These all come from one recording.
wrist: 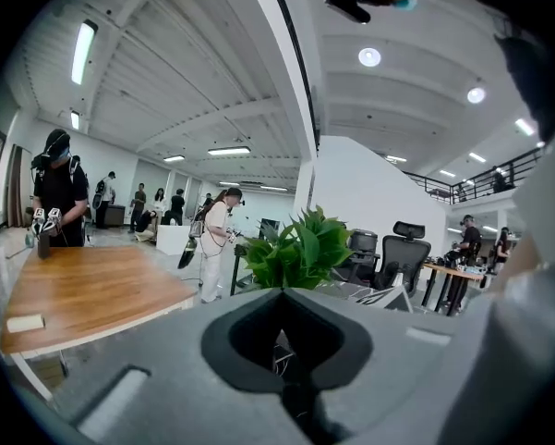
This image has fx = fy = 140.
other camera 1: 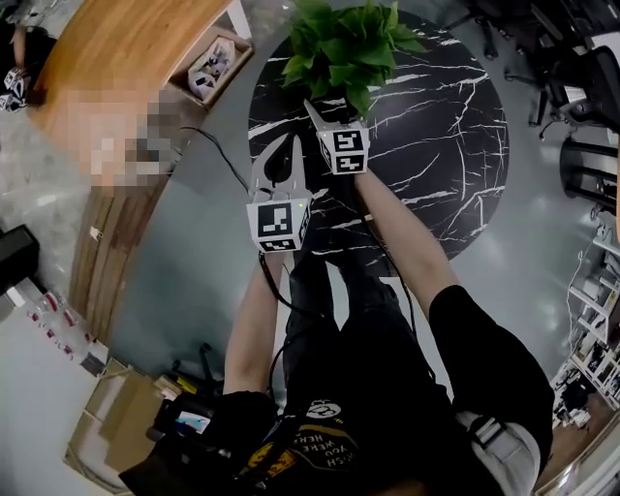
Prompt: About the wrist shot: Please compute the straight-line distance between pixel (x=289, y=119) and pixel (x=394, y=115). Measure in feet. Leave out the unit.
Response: 18.4

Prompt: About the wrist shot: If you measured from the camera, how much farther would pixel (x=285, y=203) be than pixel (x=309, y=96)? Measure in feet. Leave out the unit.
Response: 10.7

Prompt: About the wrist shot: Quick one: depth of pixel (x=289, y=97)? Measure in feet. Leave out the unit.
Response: 4.2

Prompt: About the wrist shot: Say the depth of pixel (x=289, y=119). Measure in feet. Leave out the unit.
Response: 5.5

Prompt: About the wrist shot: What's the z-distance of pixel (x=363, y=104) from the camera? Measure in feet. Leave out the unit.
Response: 12.5

